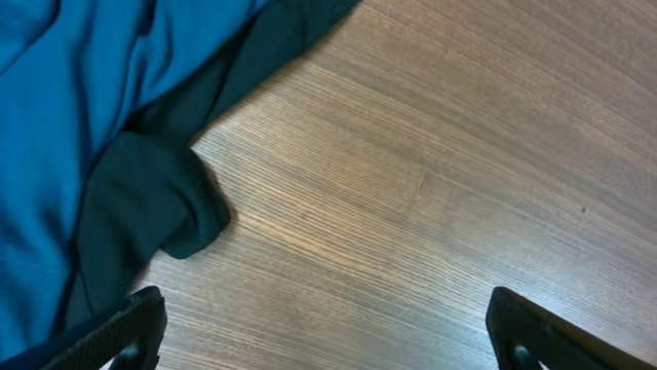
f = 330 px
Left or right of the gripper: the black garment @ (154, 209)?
Left.
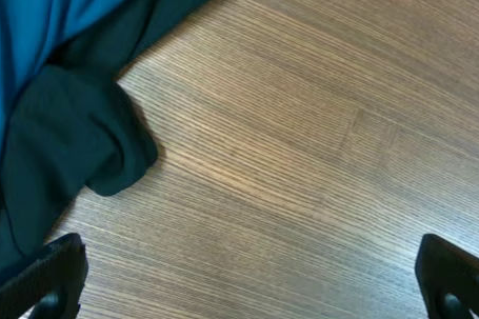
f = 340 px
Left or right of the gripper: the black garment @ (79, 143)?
Left.
